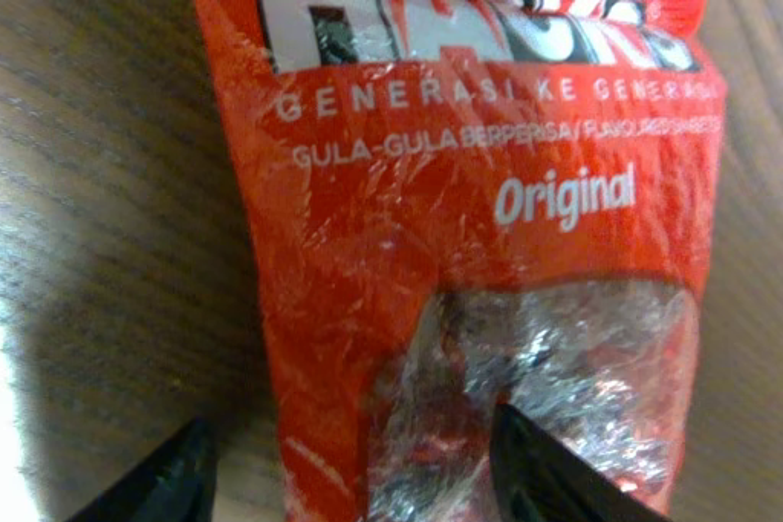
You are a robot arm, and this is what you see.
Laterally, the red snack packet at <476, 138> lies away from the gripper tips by 19 mm to the right.
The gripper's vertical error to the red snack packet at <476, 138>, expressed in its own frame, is 60 mm up.
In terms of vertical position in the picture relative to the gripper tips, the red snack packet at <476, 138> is further up.
